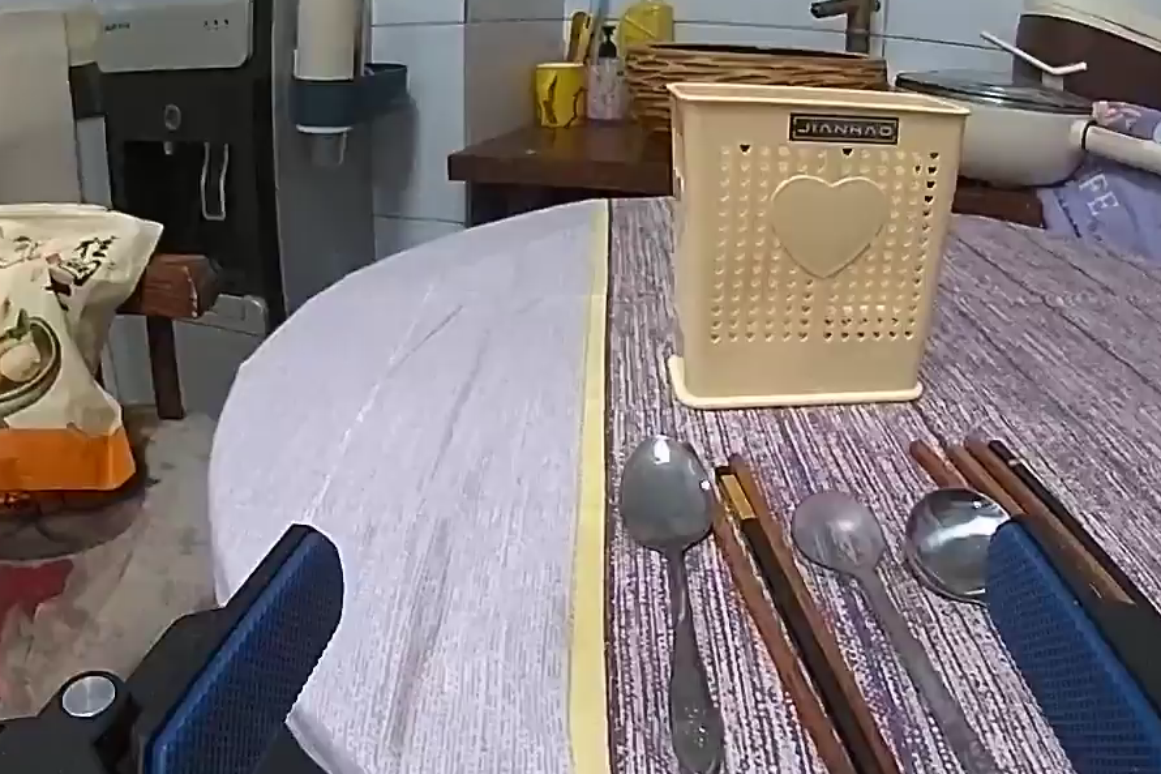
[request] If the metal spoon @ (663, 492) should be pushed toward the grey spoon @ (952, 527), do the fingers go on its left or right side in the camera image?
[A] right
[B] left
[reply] B
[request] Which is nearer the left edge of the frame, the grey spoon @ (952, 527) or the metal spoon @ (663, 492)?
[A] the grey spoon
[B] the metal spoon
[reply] B
